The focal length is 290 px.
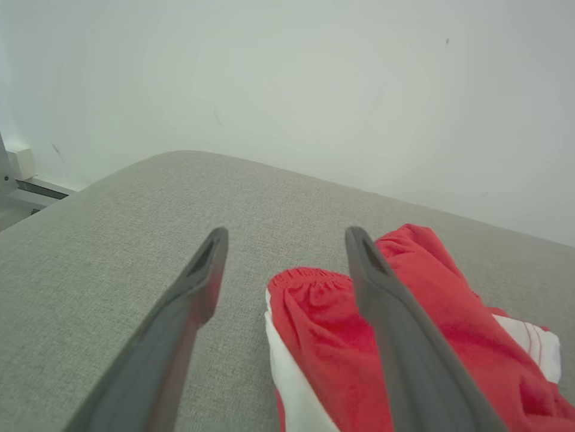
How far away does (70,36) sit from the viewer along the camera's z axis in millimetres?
622

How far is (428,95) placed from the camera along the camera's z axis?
1.790 feet

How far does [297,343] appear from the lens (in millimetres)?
154

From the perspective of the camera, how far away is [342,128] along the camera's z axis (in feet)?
1.967

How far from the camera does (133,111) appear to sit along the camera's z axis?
0.669 metres

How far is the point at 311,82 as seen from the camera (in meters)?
0.575

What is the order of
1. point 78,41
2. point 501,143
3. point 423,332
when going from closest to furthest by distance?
point 423,332 → point 501,143 → point 78,41

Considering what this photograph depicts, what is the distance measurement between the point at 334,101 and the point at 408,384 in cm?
58.9

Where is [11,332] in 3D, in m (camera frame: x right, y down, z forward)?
(-0.188, 0.079, 0.181)

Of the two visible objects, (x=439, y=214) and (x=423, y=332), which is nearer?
(x=423, y=332)

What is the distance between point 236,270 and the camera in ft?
0.821

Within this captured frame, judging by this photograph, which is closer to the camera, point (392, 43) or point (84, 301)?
point (84, 301)

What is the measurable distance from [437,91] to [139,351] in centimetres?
62.9

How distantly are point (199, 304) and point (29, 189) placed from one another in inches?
40.54

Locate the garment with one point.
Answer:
(438,282)

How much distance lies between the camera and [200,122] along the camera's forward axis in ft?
2.131

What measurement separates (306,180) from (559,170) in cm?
51.2

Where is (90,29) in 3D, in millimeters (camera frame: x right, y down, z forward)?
(-426, -404, 609)
